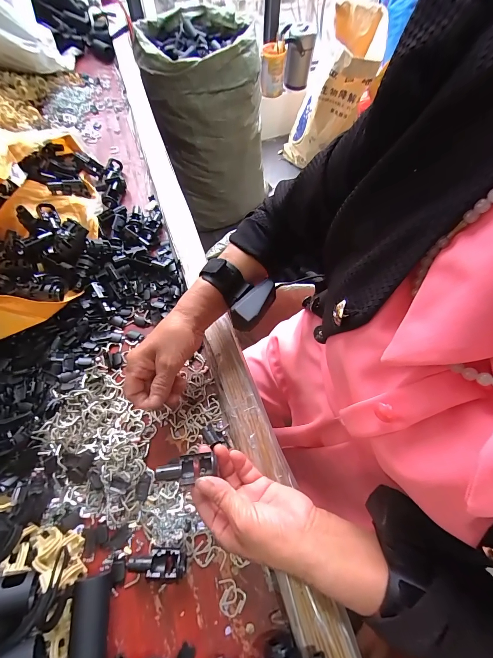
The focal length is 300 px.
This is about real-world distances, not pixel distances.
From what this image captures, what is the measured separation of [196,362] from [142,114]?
101.8cm

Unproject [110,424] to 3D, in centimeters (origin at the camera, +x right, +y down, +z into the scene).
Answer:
(-16.5, 11.5, 35.7)

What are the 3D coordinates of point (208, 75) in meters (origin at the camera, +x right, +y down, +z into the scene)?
(-0.105, -0.709, 0.826)

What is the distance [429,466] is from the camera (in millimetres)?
179

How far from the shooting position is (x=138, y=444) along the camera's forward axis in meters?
0.34

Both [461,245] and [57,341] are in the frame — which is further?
[57,341]

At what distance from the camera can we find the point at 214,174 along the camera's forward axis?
1.08 m

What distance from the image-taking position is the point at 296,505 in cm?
25.0

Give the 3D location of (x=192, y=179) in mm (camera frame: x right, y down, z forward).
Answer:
(-204, -565, 1113)

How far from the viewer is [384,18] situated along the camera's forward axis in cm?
113.2

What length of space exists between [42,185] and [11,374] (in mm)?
340

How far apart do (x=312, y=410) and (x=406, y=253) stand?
220 mm

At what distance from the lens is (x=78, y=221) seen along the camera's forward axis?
0.49m

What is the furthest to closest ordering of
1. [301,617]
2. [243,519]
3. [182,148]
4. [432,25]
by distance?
[182,148]
[301,617]
[243,519]
[432,25]

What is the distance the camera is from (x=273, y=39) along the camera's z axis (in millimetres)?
1384

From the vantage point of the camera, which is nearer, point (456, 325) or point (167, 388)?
point (456, 325)

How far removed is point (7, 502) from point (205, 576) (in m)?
0.22

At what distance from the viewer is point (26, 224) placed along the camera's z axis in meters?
0.45

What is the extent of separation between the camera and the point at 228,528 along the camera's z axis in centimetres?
24.6

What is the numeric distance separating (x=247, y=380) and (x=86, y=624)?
10.30 inches

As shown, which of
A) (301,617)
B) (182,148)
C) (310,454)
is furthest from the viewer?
(182,148)

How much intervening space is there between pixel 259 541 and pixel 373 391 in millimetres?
142
